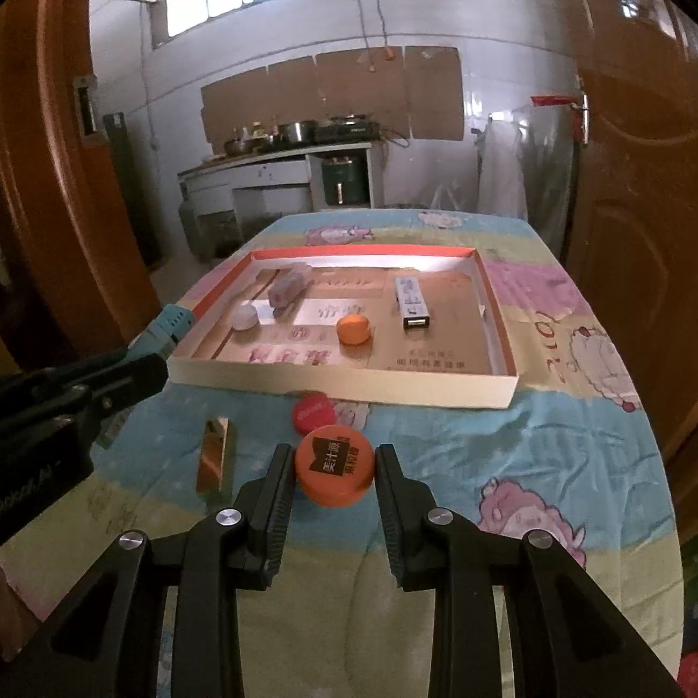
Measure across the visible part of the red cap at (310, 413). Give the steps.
Real size ≈ 3.0 cm
Opposite edges: (292, 420), (332, 405)
Apparent size = √((332 - 292)² + (420 - 405)²) = 43 px
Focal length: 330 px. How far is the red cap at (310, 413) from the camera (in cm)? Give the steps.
Depth = focal length × real size / apparent size = 330 × 3.0 / 43 = 23.0 cm
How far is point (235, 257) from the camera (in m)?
0.52
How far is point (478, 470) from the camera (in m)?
0.19
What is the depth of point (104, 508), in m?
0.19
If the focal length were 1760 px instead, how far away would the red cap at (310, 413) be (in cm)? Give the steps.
Depth = focal length × real size / apparent size = 1760 × 3.0 / 43 = 122.8 cm
